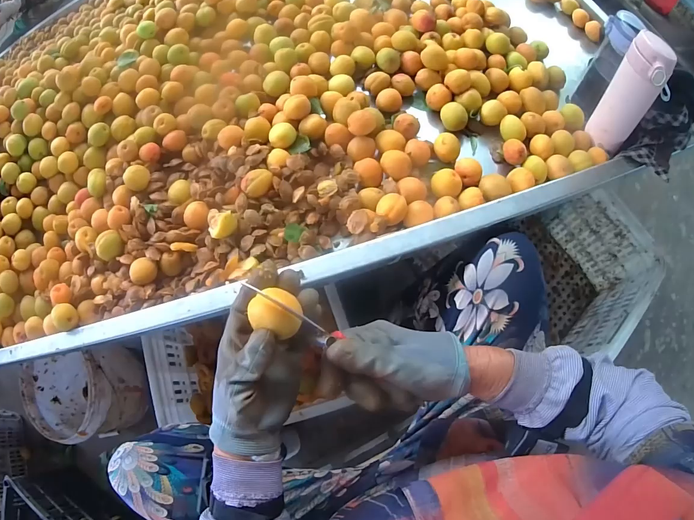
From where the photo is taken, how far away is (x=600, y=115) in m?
0.399

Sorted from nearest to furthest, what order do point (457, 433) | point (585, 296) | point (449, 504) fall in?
point (449, 504), point (457, 433), point (585, 296)

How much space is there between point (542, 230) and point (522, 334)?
56.2 cm

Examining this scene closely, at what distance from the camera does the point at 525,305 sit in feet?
1.225

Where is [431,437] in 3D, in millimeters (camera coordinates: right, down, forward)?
(97, 198, 368)

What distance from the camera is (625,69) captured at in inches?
12.23

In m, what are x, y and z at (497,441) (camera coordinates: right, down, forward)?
(0.169, 0.200, 0.346)

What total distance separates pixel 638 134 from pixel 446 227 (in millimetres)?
388

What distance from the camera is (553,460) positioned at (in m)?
0.236

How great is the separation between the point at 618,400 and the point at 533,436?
0.087 metres

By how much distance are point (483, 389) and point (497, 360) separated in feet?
0.090

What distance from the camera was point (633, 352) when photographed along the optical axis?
0.753 meters

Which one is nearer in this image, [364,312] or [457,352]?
[457,352]

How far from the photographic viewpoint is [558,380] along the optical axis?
0.274 metres

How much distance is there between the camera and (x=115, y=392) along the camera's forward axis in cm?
71.7

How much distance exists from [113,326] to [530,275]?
1.625 ft

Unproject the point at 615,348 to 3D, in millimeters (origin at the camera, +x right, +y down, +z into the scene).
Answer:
(488, 165, 519)

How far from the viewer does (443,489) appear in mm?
261

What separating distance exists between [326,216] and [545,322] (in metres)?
0.294

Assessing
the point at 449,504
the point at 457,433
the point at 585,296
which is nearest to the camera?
the point at 449,504

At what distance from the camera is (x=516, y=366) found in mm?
282

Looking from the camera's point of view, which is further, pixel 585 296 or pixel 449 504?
pixel 585 296
